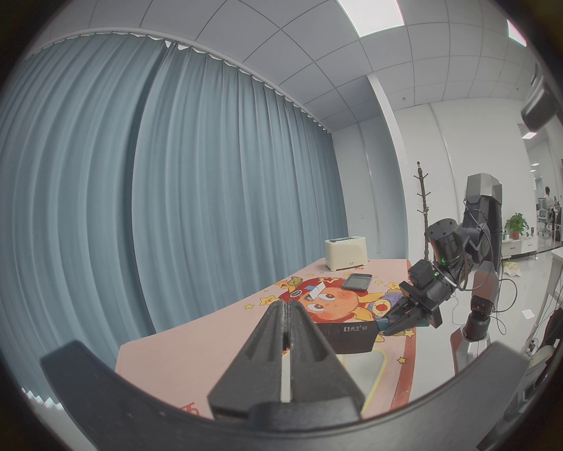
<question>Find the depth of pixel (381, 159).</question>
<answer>The camera is 2.408 metres from pixel (381, 159).</answer>
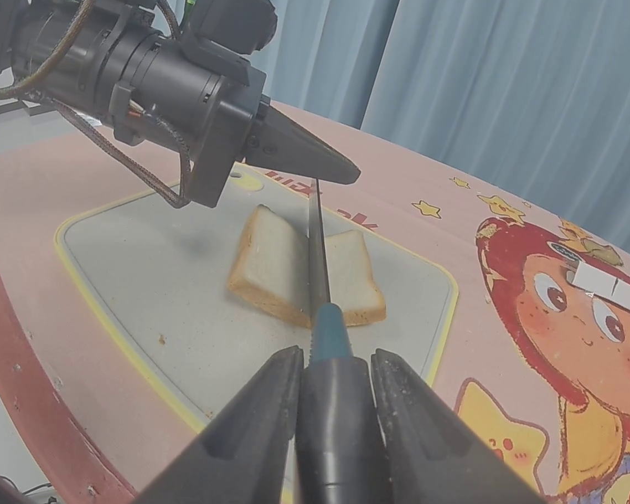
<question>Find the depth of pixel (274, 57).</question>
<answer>The camera is 1.037 metres from pixel (274, 57).</answer>
